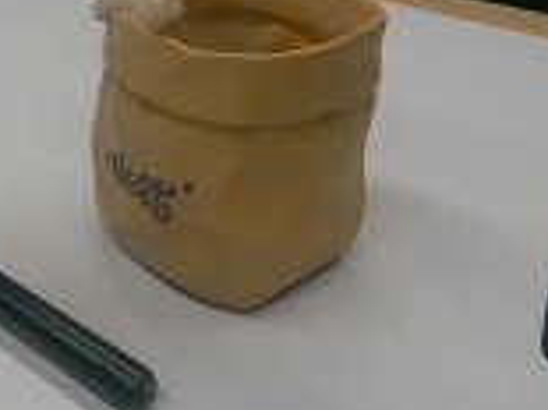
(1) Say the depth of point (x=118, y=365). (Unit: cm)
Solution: 18.4
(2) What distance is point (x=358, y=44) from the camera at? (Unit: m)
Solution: 0.189
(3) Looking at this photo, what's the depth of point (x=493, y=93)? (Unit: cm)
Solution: 36.2
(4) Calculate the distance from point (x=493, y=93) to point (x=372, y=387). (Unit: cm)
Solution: 20.0
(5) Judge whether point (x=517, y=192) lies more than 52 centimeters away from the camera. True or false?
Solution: False.
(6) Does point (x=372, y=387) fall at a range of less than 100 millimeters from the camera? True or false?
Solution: False.
